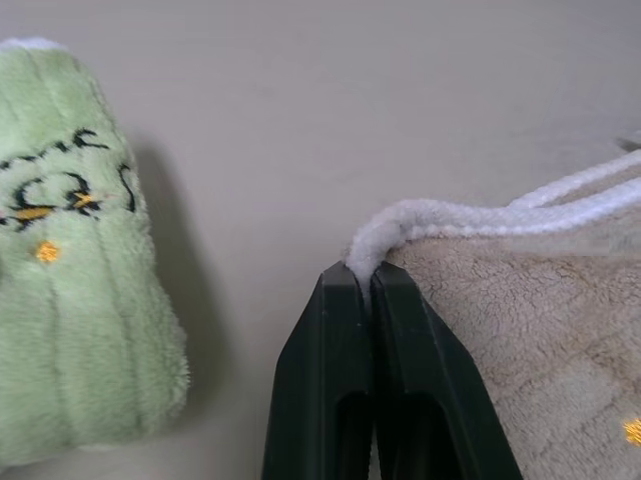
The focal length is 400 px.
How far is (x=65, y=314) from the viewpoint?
0.309 ft

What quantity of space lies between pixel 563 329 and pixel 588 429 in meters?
0.02

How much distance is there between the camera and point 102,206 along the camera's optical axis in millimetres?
114

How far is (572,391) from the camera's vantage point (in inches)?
3.73

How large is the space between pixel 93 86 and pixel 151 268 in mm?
81

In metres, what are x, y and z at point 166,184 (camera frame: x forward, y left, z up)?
(0.197, 0.077, 0.029)

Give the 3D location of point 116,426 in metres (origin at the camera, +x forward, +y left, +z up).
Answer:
(0.090, 0.047, -0.043)

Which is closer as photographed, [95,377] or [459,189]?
[95,377]

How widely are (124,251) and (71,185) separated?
0.03 metres

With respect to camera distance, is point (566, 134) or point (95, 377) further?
point (566, 134)

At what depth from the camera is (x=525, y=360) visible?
9.6 cm

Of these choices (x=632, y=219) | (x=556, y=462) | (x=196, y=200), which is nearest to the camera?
(x=556, y=462)

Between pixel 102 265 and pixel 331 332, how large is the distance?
70 millimetres

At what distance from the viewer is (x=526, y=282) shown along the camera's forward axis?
105 mm

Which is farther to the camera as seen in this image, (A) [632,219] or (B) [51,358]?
(A) [632,219]

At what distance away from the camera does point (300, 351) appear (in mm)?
66

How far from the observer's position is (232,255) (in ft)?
0.55

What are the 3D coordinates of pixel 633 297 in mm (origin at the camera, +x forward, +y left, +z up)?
(105, -85, -15)

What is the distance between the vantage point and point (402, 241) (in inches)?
4.05

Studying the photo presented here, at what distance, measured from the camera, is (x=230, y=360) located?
0.429 ft

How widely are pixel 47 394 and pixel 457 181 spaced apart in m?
0.18

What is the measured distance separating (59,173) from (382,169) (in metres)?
0.14

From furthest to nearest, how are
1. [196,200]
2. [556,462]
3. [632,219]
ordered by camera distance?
[196,200] → [632,219] → [556,462]
